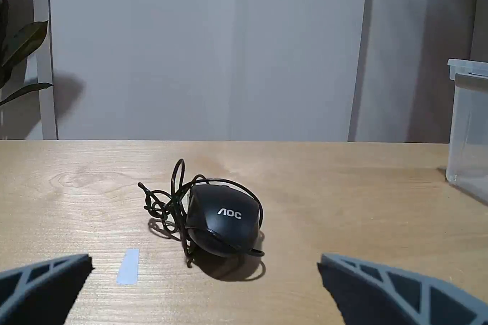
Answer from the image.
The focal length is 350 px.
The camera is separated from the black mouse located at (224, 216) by 239 mm.
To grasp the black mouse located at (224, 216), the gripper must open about 54 mm.
